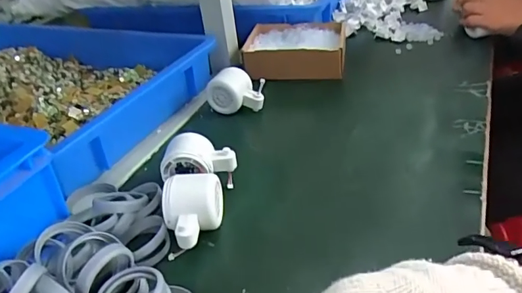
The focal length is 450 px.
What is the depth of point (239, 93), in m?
0.655
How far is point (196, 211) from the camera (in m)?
0.431
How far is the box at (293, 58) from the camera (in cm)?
79.2
